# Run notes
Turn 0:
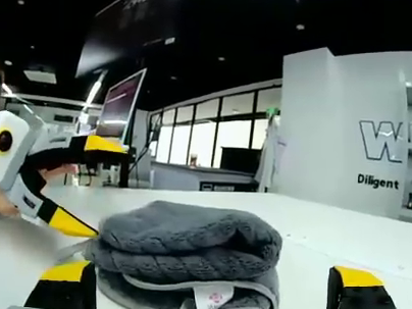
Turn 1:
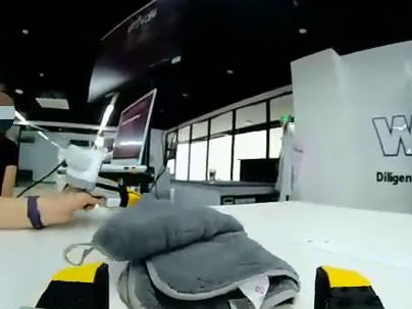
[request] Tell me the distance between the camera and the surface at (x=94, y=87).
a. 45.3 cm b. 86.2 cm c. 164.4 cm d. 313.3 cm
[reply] b
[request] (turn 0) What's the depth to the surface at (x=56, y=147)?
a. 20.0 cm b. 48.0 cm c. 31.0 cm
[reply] a
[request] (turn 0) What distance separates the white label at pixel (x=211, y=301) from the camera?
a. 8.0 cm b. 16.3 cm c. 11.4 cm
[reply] c
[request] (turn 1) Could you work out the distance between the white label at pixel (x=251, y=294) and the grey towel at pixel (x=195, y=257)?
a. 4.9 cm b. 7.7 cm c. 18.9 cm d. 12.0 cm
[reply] b
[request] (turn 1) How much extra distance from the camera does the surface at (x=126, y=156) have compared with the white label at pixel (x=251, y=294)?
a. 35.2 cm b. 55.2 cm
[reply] b
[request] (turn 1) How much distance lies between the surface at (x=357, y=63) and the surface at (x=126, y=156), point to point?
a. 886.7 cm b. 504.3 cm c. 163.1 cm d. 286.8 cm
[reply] d
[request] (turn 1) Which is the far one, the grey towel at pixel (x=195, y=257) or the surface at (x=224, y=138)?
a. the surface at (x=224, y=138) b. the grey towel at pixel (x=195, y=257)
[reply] a
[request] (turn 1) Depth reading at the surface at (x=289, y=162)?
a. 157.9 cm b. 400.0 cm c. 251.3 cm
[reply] c
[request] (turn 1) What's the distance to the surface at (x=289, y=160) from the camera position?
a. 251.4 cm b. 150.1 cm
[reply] a
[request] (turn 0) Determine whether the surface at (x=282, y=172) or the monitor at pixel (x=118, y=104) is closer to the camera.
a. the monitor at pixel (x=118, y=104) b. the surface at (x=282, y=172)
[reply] a
